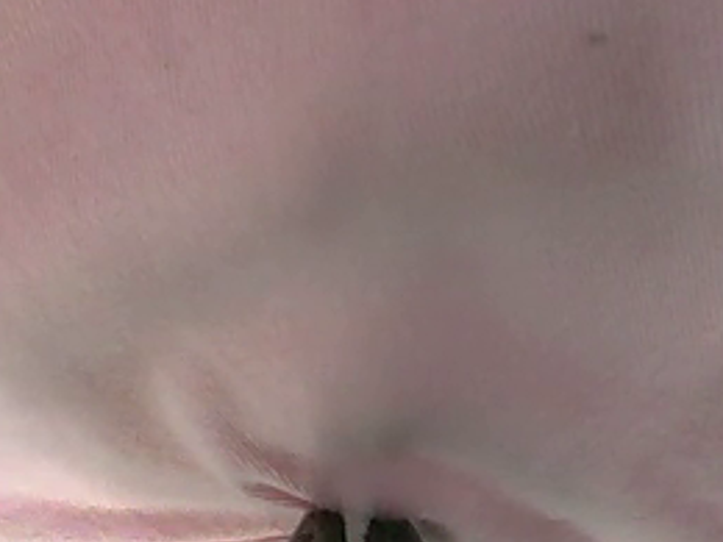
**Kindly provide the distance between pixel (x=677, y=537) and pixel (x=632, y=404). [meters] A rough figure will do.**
0.02 metres

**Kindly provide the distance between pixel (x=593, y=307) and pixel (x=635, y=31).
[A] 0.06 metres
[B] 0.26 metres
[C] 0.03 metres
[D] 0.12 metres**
[C]

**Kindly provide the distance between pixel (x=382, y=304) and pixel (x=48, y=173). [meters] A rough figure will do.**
0.04 metres

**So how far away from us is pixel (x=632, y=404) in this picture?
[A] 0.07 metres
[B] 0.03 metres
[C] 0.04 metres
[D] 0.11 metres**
[D]

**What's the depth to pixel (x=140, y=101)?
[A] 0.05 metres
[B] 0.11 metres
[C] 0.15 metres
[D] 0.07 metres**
[B]

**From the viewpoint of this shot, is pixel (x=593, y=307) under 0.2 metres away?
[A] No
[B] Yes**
[B]

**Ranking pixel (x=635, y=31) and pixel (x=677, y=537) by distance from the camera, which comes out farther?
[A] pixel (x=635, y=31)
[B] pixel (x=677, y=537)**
[B]

